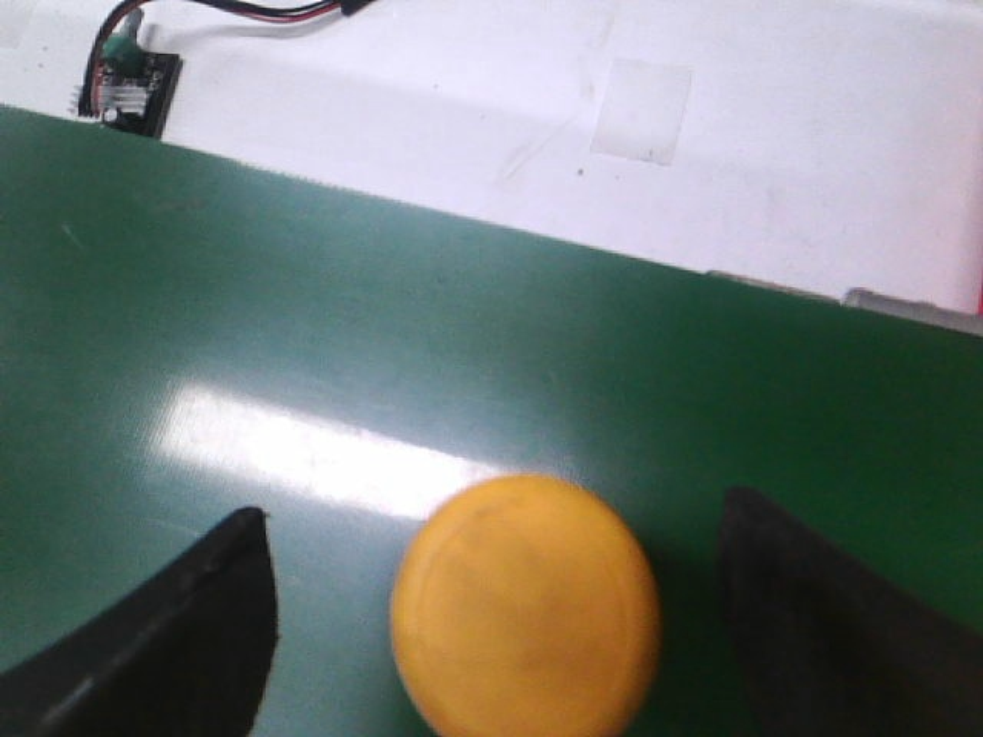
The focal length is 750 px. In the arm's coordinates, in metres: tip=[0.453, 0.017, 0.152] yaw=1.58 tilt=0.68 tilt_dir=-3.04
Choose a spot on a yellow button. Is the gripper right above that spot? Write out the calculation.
Yellow button: at (527, 625)
Spot straight below the gripper: (510, 561)
Gap right in the image: about 0.003 m
Gap up in the image: about -0.010 m
Image right, in the arm's axes = (cos(yaw), sin(yaw)) = (cos(1.58), sin(1.58)) = (-0.009, 1.000)
Image up, in the arm's axes = (-sin(yaw), cos(yaw)) = (-1.000, -0.009)
Move = gap right * image right + gap up * image up = 0.003 * (-0.009, 1.000) + (-0.010) * (-1.000, -0.009) = (0.010, 0.003) m
Target = tip + move = (0.453, 0.017) + (0.010, 0.003) = (0.463, 0.020) m
Length of the move = sqrt(0.010^2 + 0.003^2) = 0.010 m
Lined up (within 0.02 m)? 0.010 < 0.02, so yes
